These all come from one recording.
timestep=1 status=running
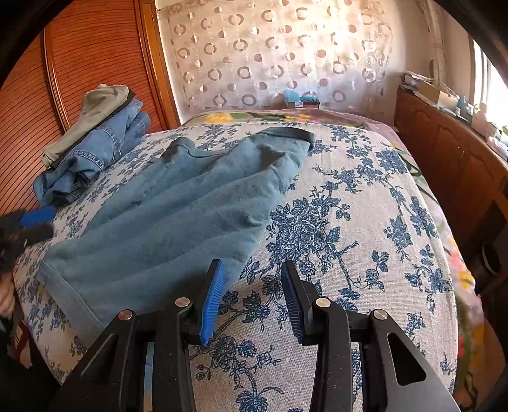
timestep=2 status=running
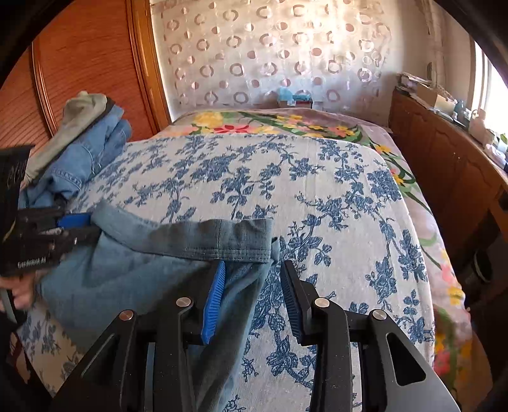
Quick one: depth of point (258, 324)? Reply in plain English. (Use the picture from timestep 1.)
The distance from the camera to point (258, 324) is 4.3in.

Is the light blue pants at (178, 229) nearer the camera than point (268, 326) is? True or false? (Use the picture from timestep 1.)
False

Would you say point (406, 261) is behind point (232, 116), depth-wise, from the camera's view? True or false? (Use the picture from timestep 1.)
False

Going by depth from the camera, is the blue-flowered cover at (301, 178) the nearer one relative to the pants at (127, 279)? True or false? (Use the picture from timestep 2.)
False

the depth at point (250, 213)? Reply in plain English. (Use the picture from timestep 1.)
Along the camera's viewing axis, point (250, 213) is 6.2in out.

